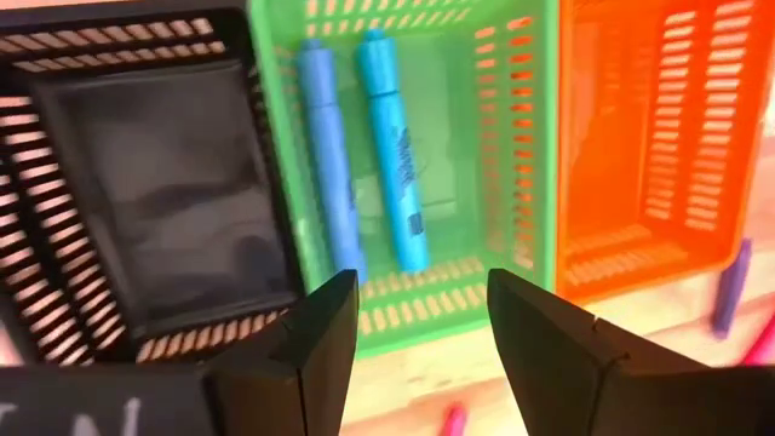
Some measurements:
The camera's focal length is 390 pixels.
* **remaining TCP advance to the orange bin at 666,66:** 143 mm
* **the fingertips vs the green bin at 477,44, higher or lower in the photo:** lower
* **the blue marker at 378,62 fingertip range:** 113 mm
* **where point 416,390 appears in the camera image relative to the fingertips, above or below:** below
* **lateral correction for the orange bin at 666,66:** right: 147 mm
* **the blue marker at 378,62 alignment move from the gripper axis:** left: 16 mm; up: 63 mm
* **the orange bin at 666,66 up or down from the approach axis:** up
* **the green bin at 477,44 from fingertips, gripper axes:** right: 32 mm; up: 72 mm; forward: 115 mm
